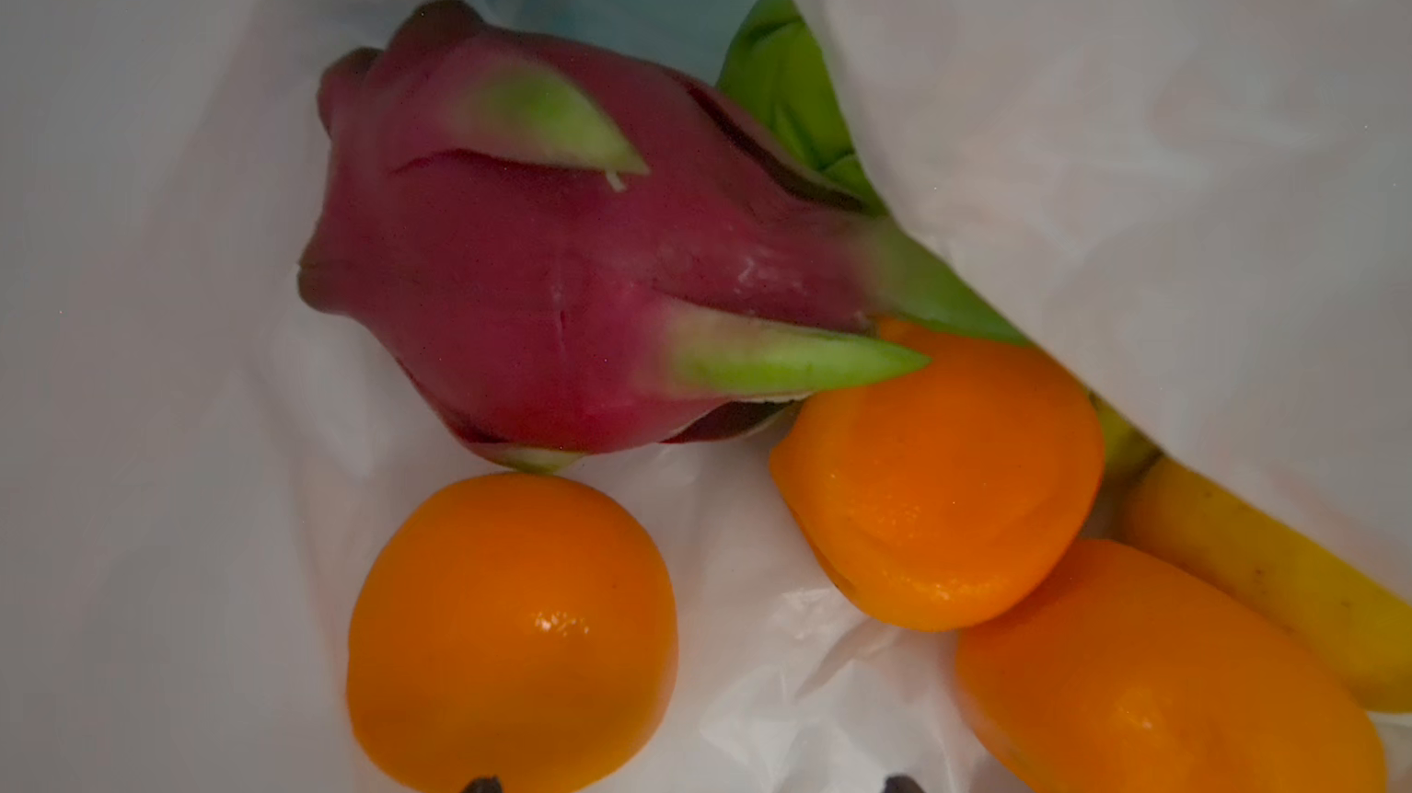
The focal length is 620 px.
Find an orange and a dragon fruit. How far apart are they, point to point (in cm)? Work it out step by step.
Orange: pixel (510, 634), depth ≈ 12.7 cm
Dragon fruit: pixel (563, 252), depth ≈ 10.9 cm
Difference in the image plane ≈ 6.9 cm
Depth difference = 12.7 - 10.9 = 1.8 cm
Straight-line distance = √(difference in the image plane² + depth difference²) = √(6.9² + 1.8²) = 7.1 cm
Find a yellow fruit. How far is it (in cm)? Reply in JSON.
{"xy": [1290, 615], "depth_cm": 12.3}
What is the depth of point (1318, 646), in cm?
12.1
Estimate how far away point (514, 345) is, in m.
0.115
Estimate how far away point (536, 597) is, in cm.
12.9
